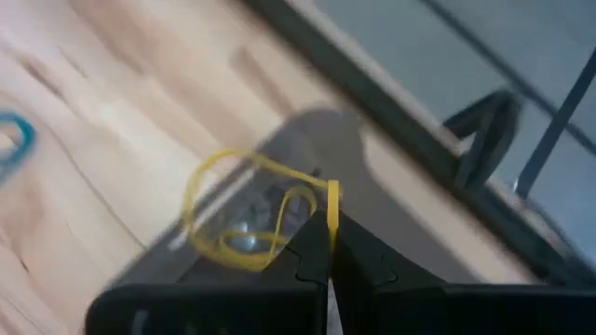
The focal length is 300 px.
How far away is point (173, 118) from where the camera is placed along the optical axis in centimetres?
20.7

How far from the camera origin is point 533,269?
0.234 meters

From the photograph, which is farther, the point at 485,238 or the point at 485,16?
the point at 485,16

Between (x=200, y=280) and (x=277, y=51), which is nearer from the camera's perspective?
(x=200, y=280)

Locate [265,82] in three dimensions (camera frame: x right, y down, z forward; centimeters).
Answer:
(-2.5, -6.8, 23.1)

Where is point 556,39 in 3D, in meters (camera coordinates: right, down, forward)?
(1.436, -0.734, 1.676)

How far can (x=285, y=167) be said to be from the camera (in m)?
0.214

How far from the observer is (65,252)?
6.71 inches

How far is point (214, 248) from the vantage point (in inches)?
7.44

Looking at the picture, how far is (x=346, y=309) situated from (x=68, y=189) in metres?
0.183

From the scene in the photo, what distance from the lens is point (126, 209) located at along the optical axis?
0.184 m

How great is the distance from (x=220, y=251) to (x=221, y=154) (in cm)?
6.4

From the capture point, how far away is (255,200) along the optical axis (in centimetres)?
20.3

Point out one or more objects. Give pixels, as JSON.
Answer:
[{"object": "yellow band", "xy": [222, 244]}]

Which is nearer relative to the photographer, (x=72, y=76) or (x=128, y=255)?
(x=128, y=255)

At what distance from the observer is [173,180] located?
19.5cm

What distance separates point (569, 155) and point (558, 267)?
165.5 centimetres

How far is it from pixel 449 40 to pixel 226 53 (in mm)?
1582
